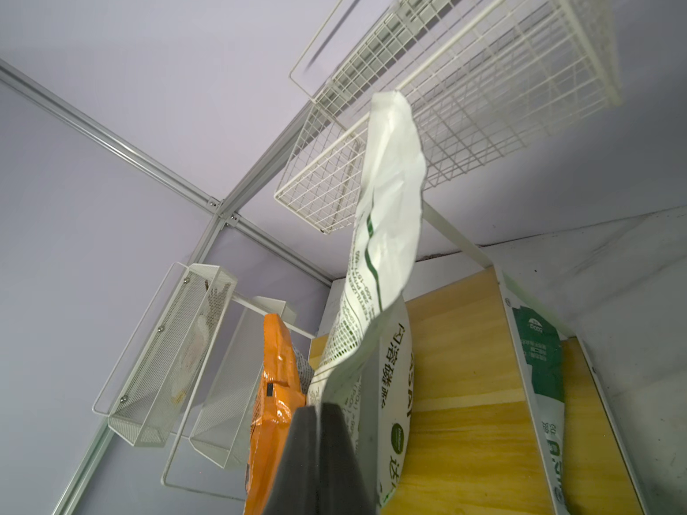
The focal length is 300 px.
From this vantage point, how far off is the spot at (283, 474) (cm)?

Around 7 cm

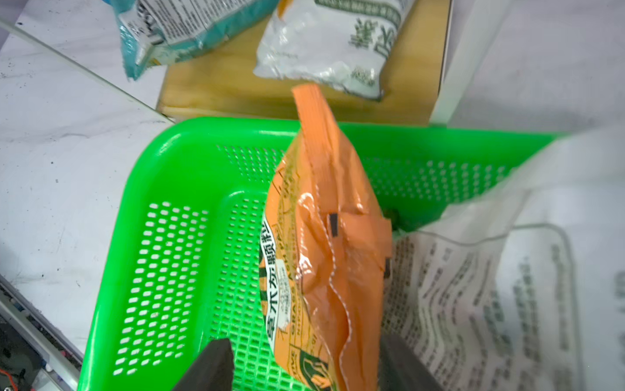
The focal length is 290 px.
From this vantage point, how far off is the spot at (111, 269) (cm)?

Around 23 cm

